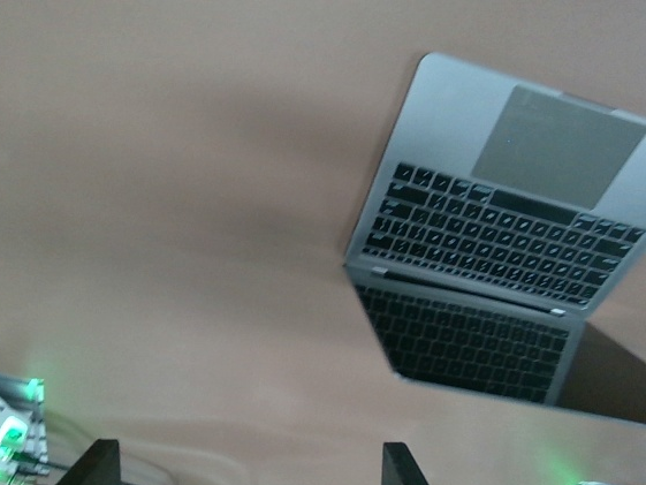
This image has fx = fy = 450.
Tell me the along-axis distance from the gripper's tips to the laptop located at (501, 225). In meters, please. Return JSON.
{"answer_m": 0.294}
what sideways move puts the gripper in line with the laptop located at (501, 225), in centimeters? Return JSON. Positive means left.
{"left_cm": -23.2}
